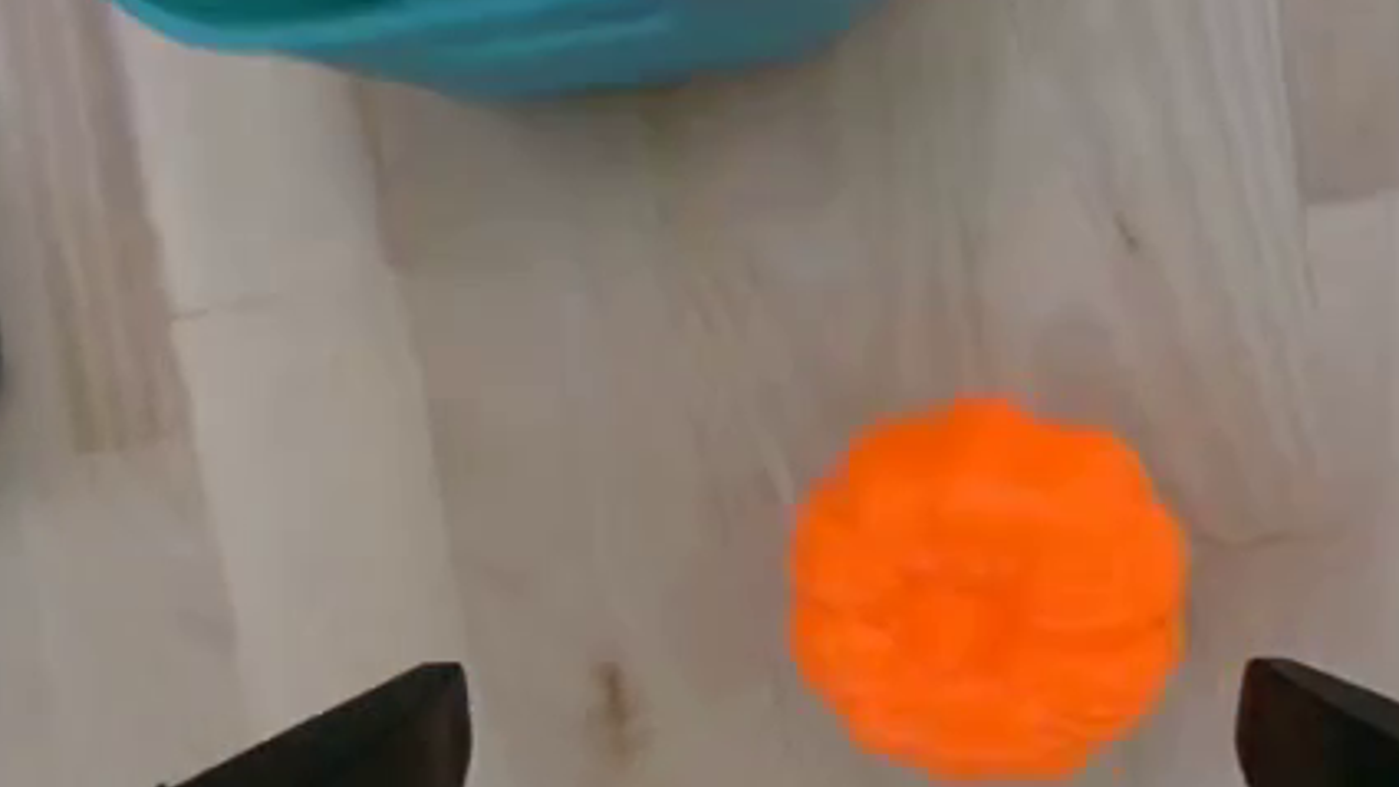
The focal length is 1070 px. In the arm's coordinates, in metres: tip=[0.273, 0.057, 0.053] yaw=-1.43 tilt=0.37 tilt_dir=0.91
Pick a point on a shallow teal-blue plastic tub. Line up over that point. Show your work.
Shallow teal-blue plastic tub: at (462, 8)
Where the gripper would land: (885, 650)
Error right in the picture ~ -0.042 m
Error up in the picture ~ 0.073 m
Picture right, in the arm's axes = (cos(yaw), sin(yaw)) = (cos(-1.43), sin(-1.43)) = (0.140, -0.990)
Picture up, in the arm's axes = (-sin(yaw), cos(yaw)) = (0.990, 0.140)
Move = error right * picture right + error up * picture up = -0.042 * (0.140, -0.990) + 0.073 * (0.990, 0.140) = (0.066, 0.052) m
New position = tip + move = (0.273, 0.057) + (0.066, 0.052) = (0.339, 0.109) m
Distance to move = sqrt(0.066**2 + 0.052**2) = 0.084 m
Already lined up (within 0.02 m)? 0.084 >= 0.02, so no
